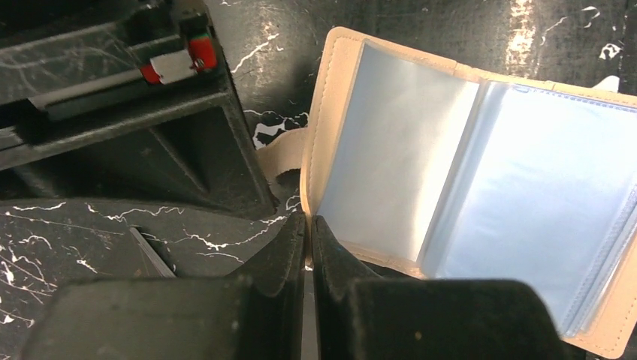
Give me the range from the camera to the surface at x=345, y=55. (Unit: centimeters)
~13.4 centimeters
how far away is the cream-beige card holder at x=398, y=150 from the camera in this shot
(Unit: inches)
~5.9 inches
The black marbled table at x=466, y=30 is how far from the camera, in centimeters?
~15.1 centimeters
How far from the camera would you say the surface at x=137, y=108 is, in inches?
~3.4 inches
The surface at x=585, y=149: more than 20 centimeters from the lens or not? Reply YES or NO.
NO
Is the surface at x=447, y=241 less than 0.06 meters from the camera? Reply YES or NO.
NO
